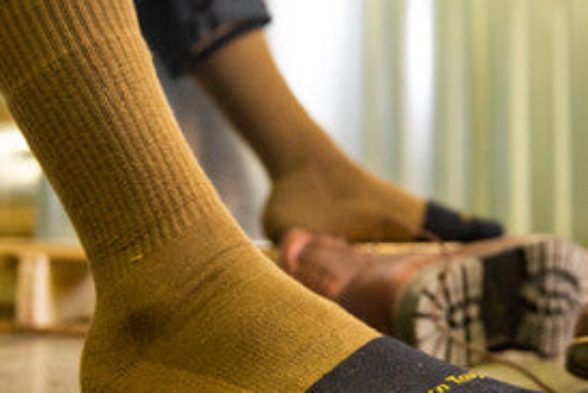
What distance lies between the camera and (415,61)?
132cm

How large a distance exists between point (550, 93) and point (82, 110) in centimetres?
248

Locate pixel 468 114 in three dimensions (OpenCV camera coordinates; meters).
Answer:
(0.27, -0.12, 1.46)

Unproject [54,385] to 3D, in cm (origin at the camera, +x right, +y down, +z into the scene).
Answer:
(-18, 14, 73)

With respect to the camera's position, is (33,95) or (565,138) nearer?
(33,95)

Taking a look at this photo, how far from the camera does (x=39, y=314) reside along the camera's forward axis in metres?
1.19

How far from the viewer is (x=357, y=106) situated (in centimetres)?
119

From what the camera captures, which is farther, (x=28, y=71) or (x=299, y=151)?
(x=299, y=151)

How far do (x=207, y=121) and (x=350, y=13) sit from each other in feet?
0.91

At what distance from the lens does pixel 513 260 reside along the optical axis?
84 centimetres

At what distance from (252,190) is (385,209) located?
0.21 meters

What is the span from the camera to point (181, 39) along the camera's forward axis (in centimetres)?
90

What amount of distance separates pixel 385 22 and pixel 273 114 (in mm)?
422

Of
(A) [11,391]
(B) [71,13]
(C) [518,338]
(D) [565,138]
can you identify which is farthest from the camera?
(D) [565,138]

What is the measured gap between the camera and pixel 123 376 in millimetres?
526

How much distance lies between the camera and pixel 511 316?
844 millimetres

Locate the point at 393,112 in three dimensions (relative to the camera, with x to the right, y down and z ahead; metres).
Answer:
(0.13, -0.11, 1.26)

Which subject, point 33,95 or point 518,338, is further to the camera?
point 518,338

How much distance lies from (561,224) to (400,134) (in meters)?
1.48

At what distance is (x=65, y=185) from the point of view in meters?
0.49

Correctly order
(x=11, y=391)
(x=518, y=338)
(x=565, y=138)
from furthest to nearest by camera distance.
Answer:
(x=565, y=138) > (x=518, y=338) > (x=11, y=391)

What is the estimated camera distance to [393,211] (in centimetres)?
89

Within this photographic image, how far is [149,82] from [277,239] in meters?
0.43
